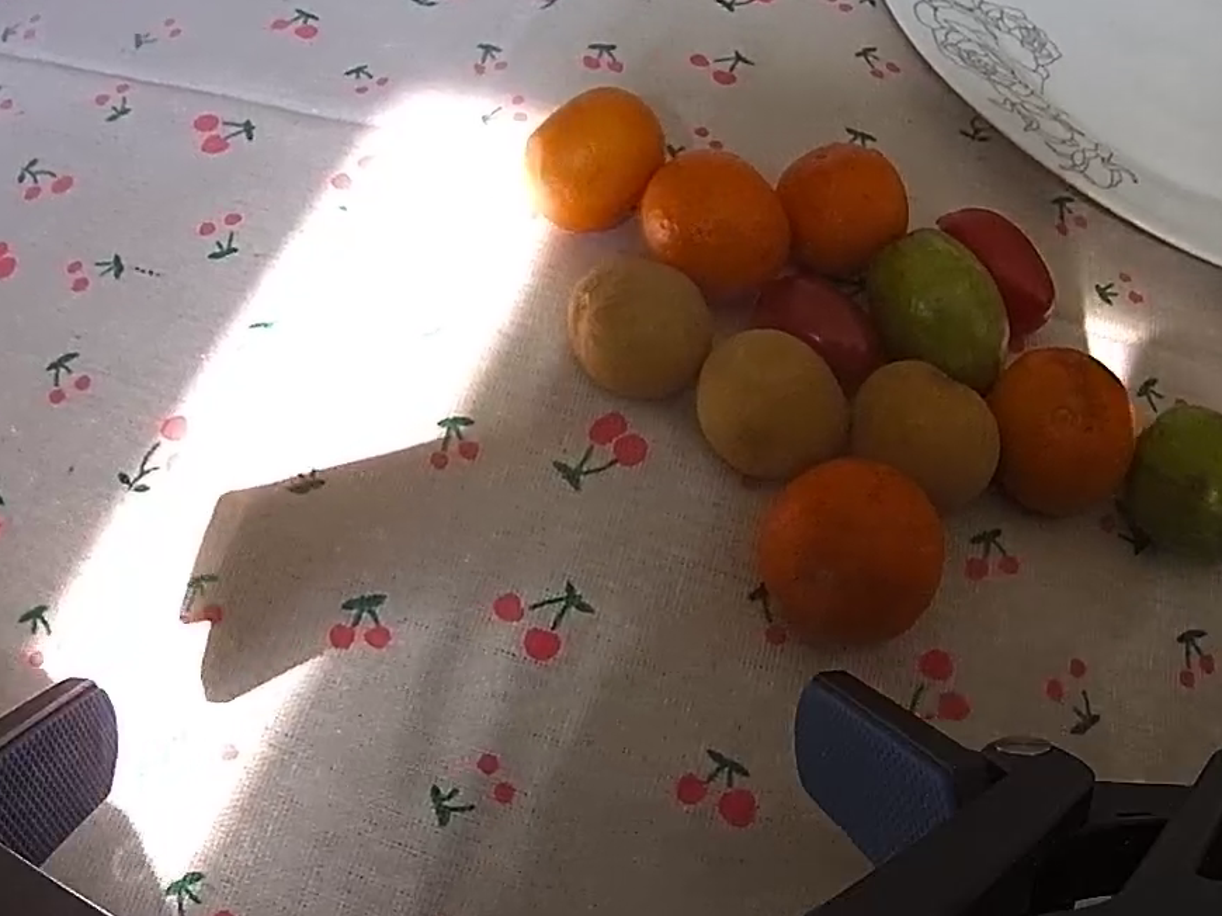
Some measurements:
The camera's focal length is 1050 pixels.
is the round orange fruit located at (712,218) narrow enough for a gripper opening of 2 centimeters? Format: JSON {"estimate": false}
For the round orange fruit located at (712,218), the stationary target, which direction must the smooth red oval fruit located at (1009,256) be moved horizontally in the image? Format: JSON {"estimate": "left"}
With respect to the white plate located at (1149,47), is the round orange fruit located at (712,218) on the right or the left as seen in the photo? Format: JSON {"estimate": "left"}
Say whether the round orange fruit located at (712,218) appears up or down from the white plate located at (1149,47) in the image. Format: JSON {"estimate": "down"}
